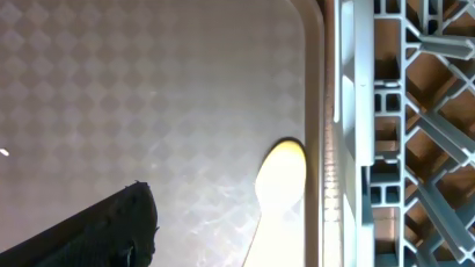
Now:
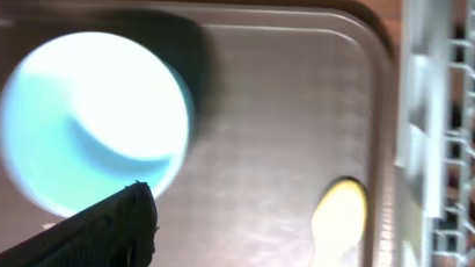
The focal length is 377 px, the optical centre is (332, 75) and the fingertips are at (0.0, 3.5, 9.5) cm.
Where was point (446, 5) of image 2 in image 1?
out of view
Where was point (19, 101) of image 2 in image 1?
out of view
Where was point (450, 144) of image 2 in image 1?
[387, 96]
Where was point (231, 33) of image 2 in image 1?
out of view
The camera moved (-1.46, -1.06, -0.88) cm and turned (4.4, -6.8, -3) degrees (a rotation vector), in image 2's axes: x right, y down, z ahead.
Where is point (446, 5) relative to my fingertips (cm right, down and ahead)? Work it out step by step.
In image 1: out of view, so can't triangulate
Depth ≈ 17.5 cm
Right of the camera = (x − centre x) × depth ÷ focal length = (446 − 332) × 17.5 ÷ 377 = 5.3 cm
Down from the camera = (y − centre y) × depth ÷ focal length = (5 − 75) × 17.5 ÷ 377 = -3.2 cm
From the fingertips = (right, down, depth) − fingertips = (5.3, -3.2, 17.5) − (0.0, 3.5, 9.5) = (5.3, -6.7, 8.0) cm
Between the fingers? no
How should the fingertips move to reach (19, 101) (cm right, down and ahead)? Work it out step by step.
In image 1: out of view, so can't triangulate
Depth ≈ 25.4 cm
Right of the camera ≈ -21.4 cm
Down from the camera ≈ 1.7 cm
From the fingertips = (right, down, depth) − fingertips = (-21.4, 1.7, 25.4) − (0.0, 3.5, 9.5) = (-21.4, -1.8, 15.9) cm
Between the fingers? no
